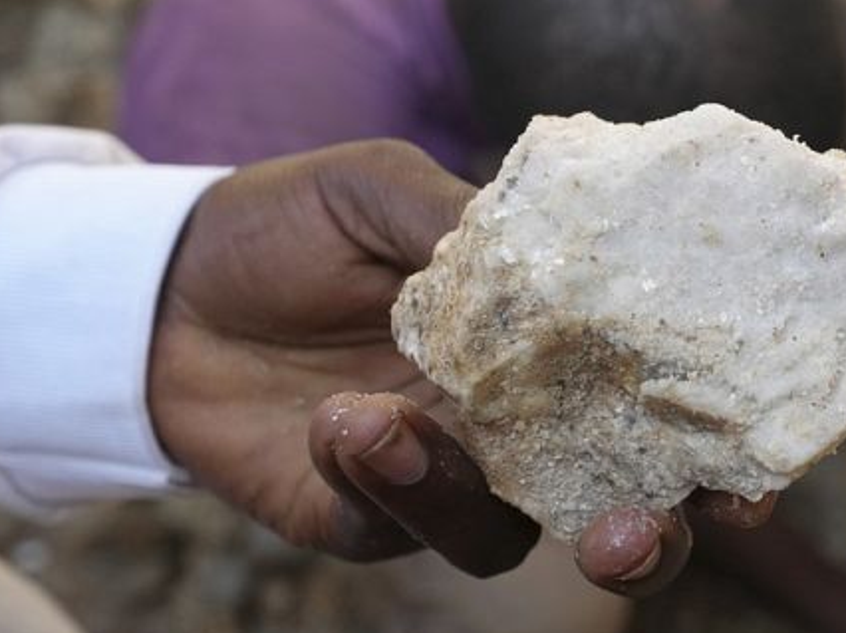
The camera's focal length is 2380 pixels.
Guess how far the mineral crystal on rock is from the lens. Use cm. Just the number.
50.9
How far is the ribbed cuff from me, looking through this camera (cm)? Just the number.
57.6
